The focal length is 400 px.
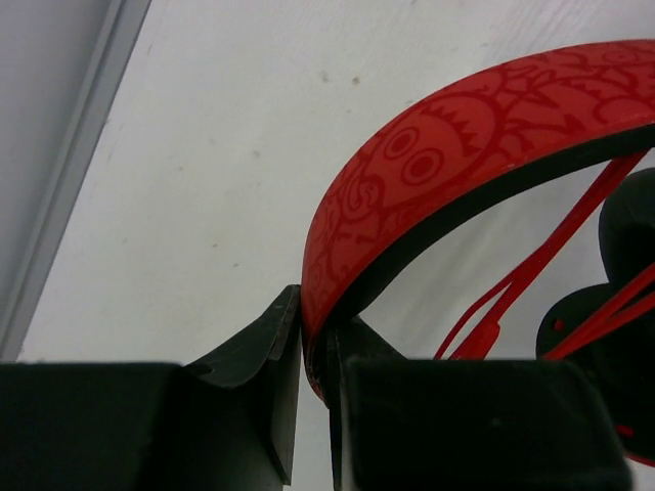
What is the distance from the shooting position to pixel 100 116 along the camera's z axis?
0.413 meters

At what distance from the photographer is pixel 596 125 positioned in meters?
0.075

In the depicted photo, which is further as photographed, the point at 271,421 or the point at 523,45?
the point at 523,45

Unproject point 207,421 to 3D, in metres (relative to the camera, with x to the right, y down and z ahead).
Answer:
(-0.014, 0.020, 0.046)

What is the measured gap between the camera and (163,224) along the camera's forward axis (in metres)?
0.397

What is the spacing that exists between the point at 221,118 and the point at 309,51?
9.8cm

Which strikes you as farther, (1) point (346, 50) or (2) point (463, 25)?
(1) point (346, 50)

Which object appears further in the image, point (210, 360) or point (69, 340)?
point (69, 340)

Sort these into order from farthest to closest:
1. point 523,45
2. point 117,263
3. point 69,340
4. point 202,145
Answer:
point 69,340 > point 117,263 > point 202,145 > point 523,45

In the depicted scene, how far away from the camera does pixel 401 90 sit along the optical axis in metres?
0.312

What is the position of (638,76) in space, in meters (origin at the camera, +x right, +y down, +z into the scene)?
(0.063, -0.035, 0.080)

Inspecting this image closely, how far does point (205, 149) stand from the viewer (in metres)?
0.370

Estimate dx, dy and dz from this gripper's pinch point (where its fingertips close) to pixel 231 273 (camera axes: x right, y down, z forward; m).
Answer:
(-0.087, 0.009, 0.236)

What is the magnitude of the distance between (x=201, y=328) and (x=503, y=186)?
37.7cm

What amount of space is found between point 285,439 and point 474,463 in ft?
0.230

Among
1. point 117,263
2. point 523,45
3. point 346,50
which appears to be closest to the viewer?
point 523,45

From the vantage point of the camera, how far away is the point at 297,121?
0.341m

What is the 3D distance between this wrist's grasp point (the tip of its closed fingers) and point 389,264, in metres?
0.058

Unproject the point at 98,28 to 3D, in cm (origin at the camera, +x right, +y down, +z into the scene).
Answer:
(-23.6, -22.5, 40.7)

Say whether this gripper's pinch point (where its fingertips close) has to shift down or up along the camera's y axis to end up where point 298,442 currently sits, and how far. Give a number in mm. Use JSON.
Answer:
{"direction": "down", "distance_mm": 181}

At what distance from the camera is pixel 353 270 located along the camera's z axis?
3.77 inches

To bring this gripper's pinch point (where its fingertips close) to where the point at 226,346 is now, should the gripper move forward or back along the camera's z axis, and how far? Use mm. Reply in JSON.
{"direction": "back", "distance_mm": 59}

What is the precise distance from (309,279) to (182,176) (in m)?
0.308

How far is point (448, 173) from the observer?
0.273ft

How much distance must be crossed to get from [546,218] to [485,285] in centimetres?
6.9

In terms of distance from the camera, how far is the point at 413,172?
89mm

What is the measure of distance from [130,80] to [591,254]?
0.429 metres
